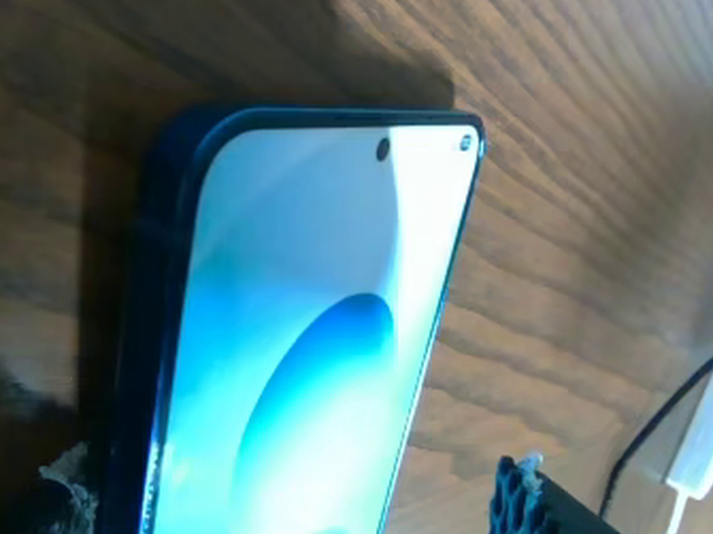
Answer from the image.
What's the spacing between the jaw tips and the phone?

approximately 42 millimeters

